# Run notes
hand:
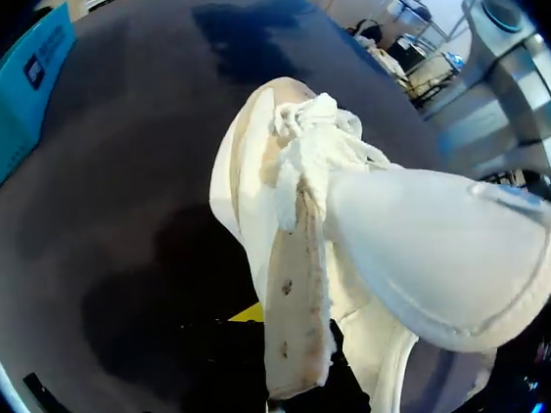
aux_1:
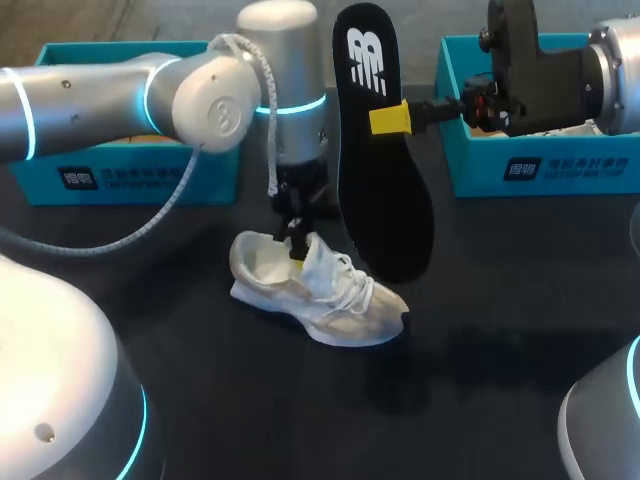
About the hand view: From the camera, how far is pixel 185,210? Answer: 6.4 in or so.
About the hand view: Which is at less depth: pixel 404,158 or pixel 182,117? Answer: Pixel 182,117.
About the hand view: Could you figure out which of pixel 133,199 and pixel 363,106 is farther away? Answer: Probably pixel 363,106.
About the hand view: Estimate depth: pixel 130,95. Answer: The depth is 6.8 in.
